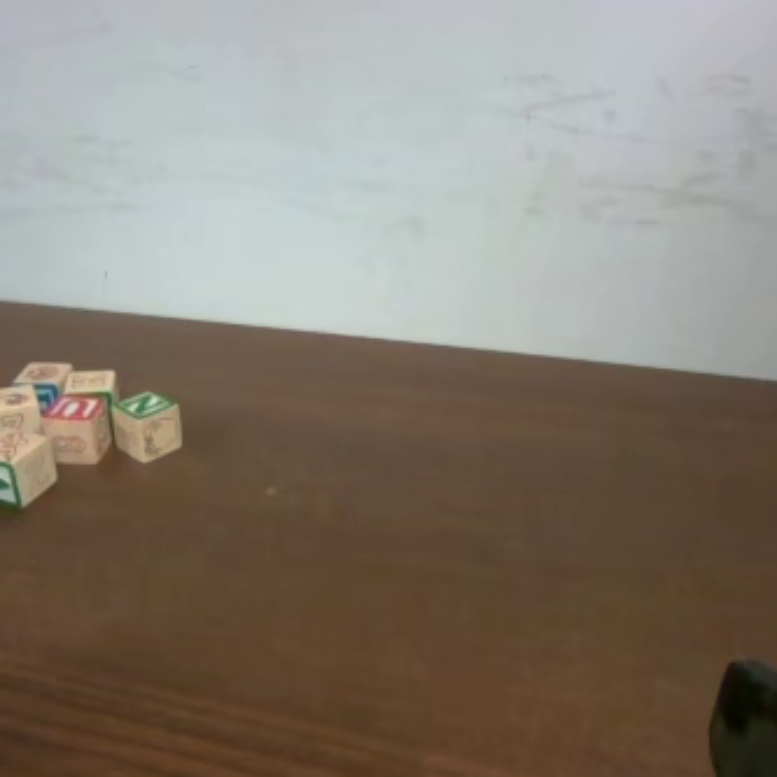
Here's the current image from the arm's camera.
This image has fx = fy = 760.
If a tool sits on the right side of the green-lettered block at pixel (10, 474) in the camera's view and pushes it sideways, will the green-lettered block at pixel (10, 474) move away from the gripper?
yes
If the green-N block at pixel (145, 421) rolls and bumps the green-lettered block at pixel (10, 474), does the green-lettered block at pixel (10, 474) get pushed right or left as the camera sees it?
left
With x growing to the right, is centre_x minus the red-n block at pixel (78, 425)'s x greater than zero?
yes
